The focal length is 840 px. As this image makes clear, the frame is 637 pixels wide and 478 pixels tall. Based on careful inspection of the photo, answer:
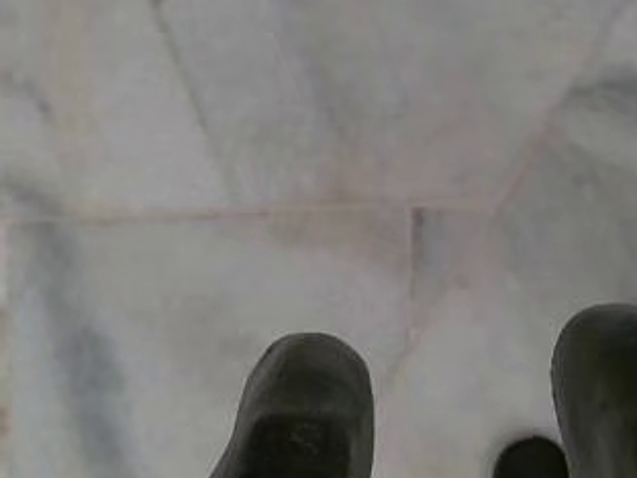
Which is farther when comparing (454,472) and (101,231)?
(101,231)

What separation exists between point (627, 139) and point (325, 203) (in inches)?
9.35

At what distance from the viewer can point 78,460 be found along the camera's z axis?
26.72 inches

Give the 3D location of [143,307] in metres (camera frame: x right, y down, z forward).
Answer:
(-0.139, 0.056, 0.684)

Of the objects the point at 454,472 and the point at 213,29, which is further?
the point at 213,29

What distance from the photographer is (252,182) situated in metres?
0.68

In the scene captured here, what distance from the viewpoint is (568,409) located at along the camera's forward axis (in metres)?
0.09

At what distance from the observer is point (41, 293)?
2.312 ft

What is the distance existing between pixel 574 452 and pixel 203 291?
601 mm

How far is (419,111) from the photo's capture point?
65.9cm

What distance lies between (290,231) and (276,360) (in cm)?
57.1

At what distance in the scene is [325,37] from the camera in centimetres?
68.3

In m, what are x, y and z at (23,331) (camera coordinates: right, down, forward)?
(-0.240, 0.078, 0.704)

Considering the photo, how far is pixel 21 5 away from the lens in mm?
743

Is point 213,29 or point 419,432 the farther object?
point 213,29

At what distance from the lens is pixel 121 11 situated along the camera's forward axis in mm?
722

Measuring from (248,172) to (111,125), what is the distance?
4.81 inches

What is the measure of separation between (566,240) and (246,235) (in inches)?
9.85

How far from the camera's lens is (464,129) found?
65.0cm

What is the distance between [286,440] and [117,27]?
69.3 centimetres

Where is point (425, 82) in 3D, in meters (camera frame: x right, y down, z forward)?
(0.085, -0.121, 0.662)
